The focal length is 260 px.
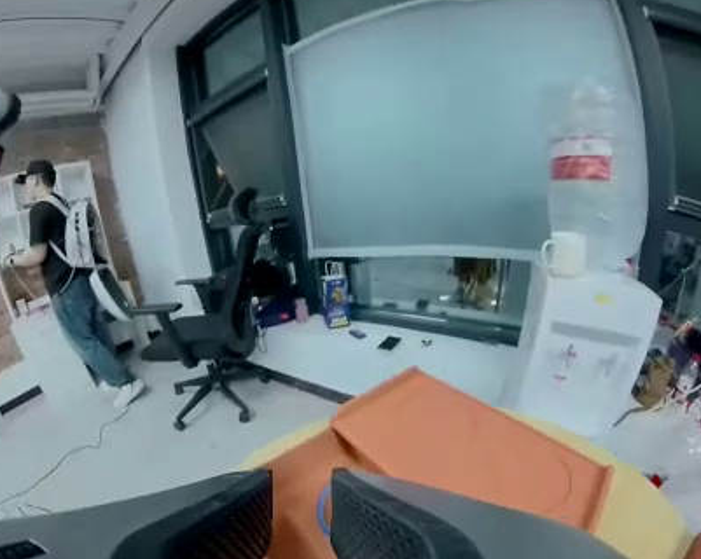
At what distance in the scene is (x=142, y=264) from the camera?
7.048 ft

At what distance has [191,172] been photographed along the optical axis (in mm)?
1835

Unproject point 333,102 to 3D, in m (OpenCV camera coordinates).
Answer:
(-0.063, -0.939, 1.334)

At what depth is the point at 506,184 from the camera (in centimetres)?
110.2

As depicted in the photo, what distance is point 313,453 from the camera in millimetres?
233

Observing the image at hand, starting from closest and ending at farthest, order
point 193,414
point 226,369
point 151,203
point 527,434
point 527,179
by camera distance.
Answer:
point 527,434, point 527,179, point 193,414, point 226,369, point 151,203

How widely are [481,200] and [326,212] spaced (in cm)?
79.9

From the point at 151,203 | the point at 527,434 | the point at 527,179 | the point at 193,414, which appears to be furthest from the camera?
the point at 151,203

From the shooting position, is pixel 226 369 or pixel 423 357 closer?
pixel 423 357

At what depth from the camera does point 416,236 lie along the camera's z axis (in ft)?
4.395

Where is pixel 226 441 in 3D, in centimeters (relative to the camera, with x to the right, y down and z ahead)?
(-62.4, 81.4, 108.5)

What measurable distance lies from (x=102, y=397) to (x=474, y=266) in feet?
8.704

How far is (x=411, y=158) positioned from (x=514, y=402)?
1.092m

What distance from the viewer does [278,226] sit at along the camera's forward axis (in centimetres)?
164.4

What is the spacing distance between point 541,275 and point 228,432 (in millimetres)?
1486

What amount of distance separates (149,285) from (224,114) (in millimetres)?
1718

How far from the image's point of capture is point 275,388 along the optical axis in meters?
1.516

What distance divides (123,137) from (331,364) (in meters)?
2.622

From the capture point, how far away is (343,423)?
24.1cm

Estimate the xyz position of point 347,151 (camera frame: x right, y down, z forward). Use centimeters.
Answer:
(-0.5, -67.1, 137.9)

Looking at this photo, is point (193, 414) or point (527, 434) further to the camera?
point (193, 414)

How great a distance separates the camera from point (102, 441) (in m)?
0.944

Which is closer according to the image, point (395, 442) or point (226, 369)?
point (395, 442)
